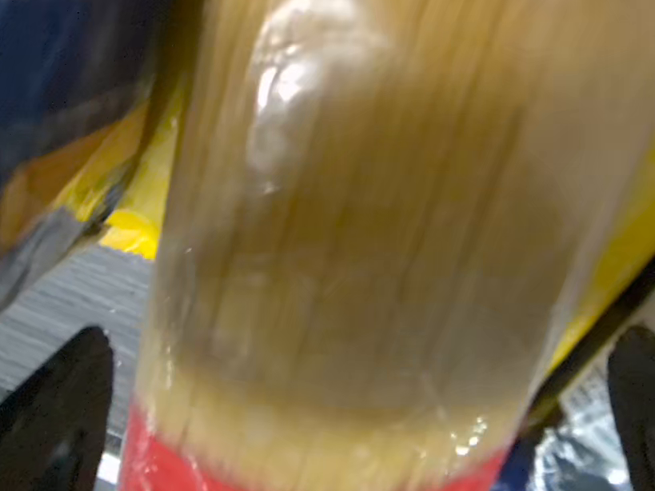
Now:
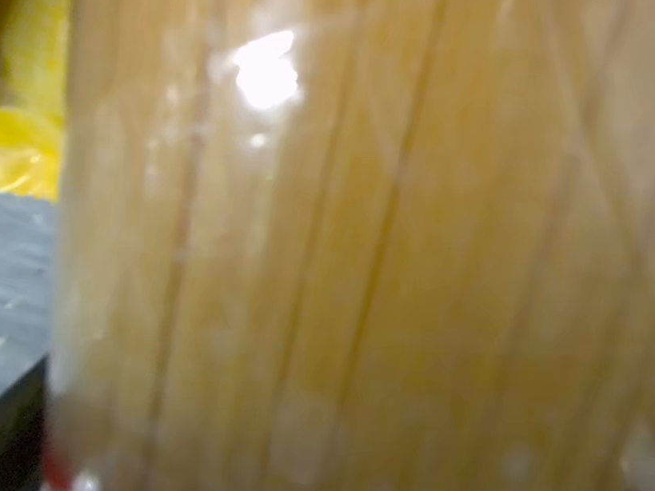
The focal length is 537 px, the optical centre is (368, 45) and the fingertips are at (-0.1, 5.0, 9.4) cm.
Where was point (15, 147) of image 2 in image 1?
[137, 235]
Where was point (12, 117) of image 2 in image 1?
[129, 214]
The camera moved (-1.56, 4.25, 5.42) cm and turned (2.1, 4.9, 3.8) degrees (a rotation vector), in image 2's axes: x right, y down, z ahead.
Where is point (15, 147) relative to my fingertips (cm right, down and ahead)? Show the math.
In image 1: (137, 235)
Lens distortion: small, but non-square pixels can throw off triangulation
Depth ~ 8.1 cm
Right of the camera = (x - centre x) * depth / focal length = (15 - 368) * 8.1 / 537 = -5.3 cm
Down from the camera = (y - centre y) * depth / focal length = (147 - 45) * 8.1 / 537 = 1.5 cm
Offset = (right, down, depth) - fingertips = (-5.3, 1.5, 8.1) - (-0.1, 5.0, 9.4) = (-5.2, -3.5, -1.3) cm
If I closed now, would that point be between the fingertips? no
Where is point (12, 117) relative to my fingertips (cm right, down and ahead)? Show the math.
In image 1: (129, 214)
Lens distortion: small, but non-square pixels can throw off triangulation
Depth ~ 7.6 cm
Right of the camera = (x - centre x) * depth / focal length = (12 - 368) * 7.6 / 537 = -5.0 cm
Down from the camera = (y - centre y) * depth / focal length = (117 - 45) * 7.6 / 537 = 1.0 cm
Offset = (right, down, depth) - fingertips = (-5.0, 1.0, 7.6) - (-0.1, 5.0, 9.4) = (-4.9, -4.0, -1.8) cm
If I closed now, would that point be between the fingertips? no
